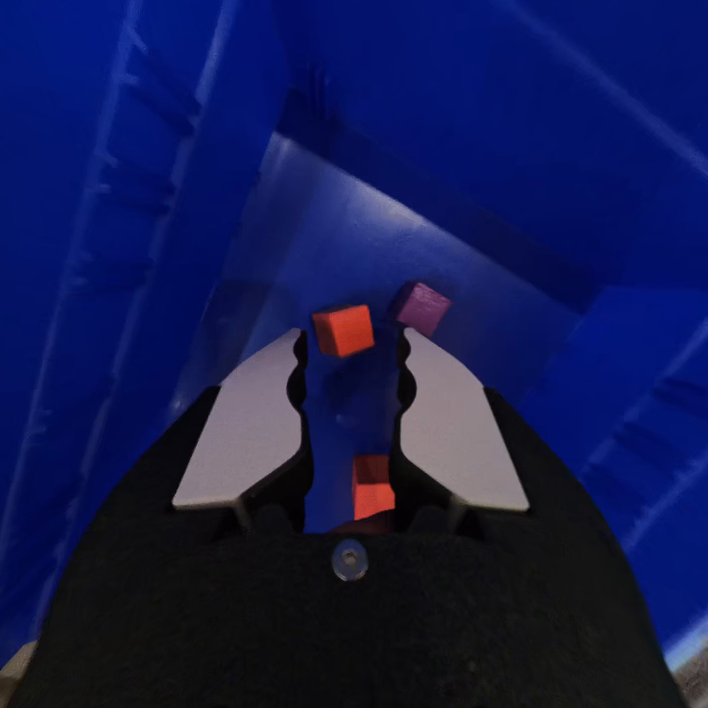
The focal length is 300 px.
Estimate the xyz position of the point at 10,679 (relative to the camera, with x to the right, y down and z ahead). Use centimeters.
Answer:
(-25.4, 24.1, 22.0)

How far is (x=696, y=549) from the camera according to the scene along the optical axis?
0.331 ft

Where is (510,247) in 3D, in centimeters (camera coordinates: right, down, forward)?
(8.0, -5.4, 15.1)

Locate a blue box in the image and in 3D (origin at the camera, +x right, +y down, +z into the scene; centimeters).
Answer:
[153, 229], at (-6.0, -3.7, 8.9)

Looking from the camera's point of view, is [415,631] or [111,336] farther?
[111,336]

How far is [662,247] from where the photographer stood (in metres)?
0.11

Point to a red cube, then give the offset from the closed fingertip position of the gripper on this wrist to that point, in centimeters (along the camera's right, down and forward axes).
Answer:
(343, 335), offset (-0.4, 0.1, -0.8)

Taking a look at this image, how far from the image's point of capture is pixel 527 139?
8.9 centimetres

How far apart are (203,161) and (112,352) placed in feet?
0.23

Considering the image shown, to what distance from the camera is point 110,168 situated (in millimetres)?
67

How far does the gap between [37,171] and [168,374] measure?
10.5 cm

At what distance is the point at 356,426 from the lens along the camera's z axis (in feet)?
0.58

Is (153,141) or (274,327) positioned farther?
(274,327)

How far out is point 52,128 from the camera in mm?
53

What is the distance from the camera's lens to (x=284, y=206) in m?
0.14

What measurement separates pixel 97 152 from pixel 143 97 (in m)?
0.02

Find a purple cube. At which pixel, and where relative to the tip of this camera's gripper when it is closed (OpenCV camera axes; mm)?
(419, 308), offset (31, -11, -6)

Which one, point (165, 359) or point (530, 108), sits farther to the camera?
point (165, 359)

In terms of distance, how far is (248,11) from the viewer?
81 millimetres

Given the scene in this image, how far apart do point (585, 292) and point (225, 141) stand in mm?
183
